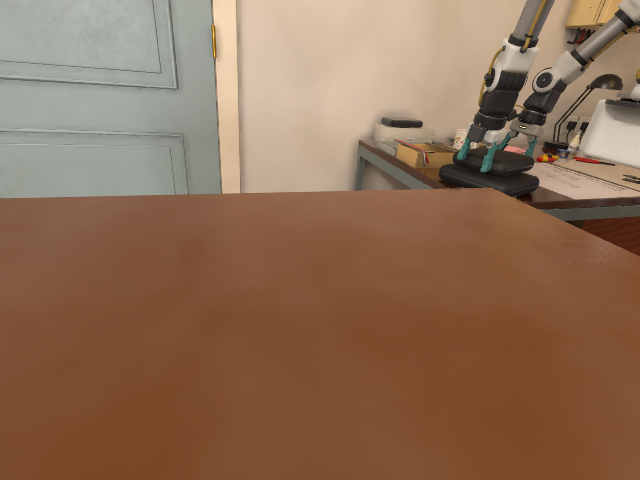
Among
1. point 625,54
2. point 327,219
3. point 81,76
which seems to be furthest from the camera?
point 625,54

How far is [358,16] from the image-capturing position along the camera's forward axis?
3.882ft

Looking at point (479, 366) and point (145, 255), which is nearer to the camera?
point (479, 366)

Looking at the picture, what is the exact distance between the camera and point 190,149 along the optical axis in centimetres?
121.1

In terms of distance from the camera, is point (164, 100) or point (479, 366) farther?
point (164, 100)

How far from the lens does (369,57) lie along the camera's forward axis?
4.128 feet

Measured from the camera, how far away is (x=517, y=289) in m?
0.110

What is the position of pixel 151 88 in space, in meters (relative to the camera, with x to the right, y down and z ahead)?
(-0.546, -0.491, 1.091)

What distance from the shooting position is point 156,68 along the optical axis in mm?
1067

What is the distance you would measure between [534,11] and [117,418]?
83.1 cm

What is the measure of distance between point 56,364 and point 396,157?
3.817 ft

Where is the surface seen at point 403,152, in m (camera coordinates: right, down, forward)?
(0.273, -0.286, 1.103)

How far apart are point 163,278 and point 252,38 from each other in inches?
48.85

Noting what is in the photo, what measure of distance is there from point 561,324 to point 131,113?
130.0 cm

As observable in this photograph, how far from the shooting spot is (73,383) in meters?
0.066

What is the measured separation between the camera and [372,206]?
16.5 centimetres

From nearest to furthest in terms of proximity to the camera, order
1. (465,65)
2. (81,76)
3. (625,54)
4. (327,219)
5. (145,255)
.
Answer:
(145,255) < (327,219) < (81,76) < (465,65) < (625,54)

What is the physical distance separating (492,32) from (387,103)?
1.660 feet

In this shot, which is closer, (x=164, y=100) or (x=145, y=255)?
(x=145, y=255)

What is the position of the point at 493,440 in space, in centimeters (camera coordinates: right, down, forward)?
(3.2, 3.7, 6.3)

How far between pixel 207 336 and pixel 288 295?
0.025 m

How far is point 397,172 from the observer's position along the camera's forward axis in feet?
3.669

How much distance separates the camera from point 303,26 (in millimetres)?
1148
